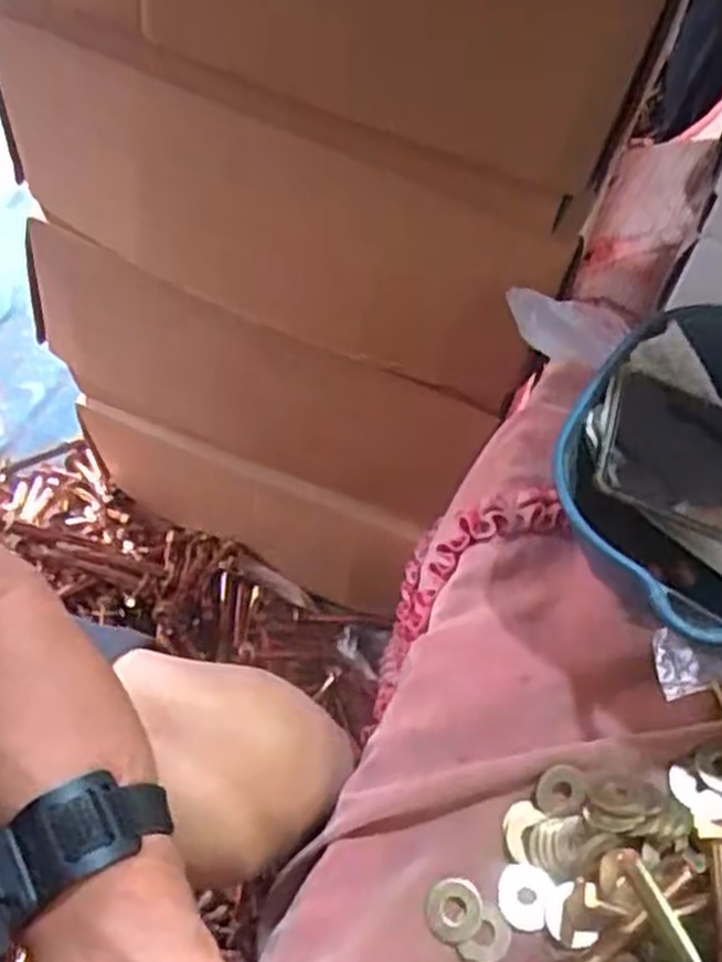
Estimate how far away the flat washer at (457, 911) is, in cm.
38.3
